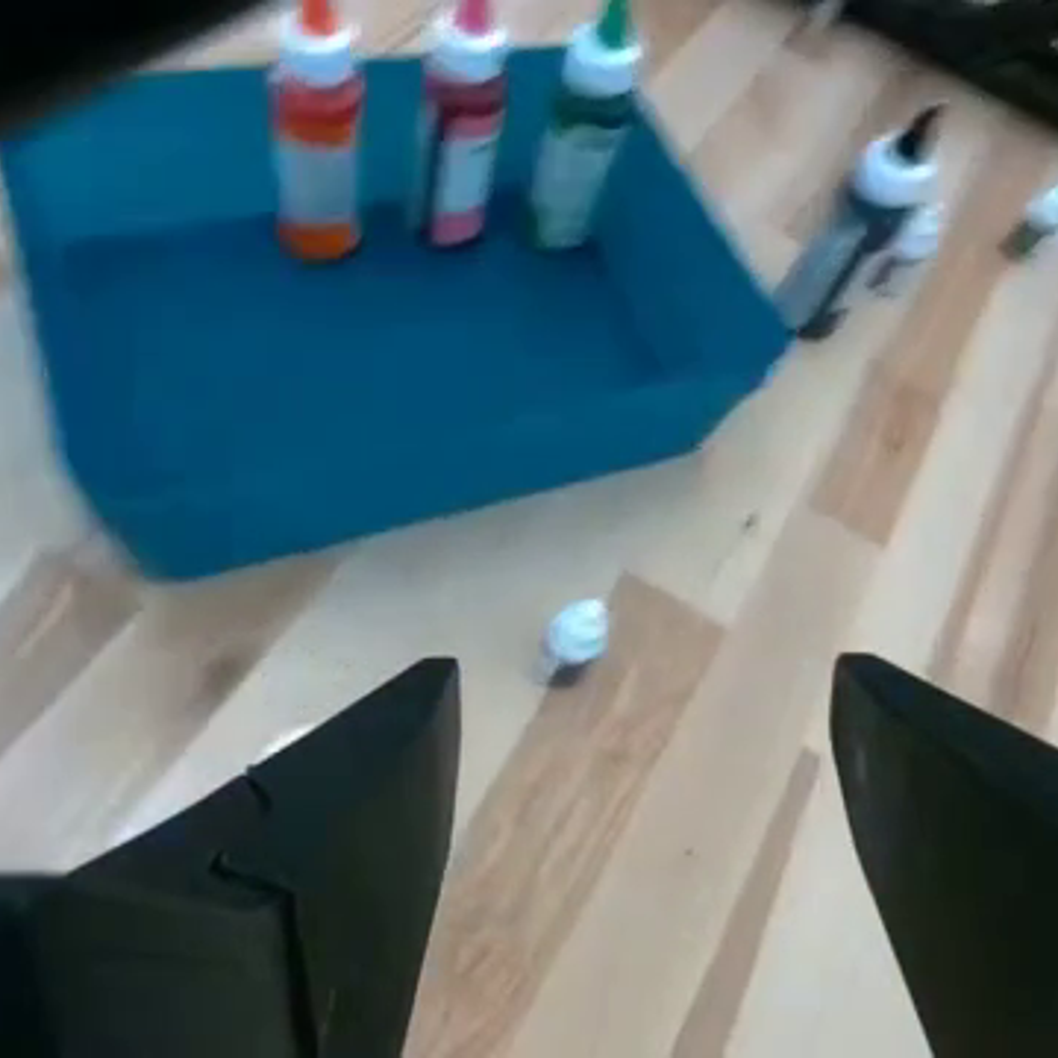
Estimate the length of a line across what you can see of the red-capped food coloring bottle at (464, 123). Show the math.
Physical span ~ 3.2 cm
Endpoints: (421, 119), (500, 127)
Span in the image = sqrt((500 - 421)**2 + (127 - 119)**2) = 79 px
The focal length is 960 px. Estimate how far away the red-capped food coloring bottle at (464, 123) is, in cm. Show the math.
Distance = focal length * physical span / span in the image = 960 * 3.2 / 79 = 38.9 cm
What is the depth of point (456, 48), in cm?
35.3
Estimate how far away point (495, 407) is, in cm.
39.7
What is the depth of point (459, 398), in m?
0.395
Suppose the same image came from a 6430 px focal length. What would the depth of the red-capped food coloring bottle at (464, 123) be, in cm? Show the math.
Distance = focal length * physical span / span in the image = 6430 * 3.2 / 79 = 260.5 cm
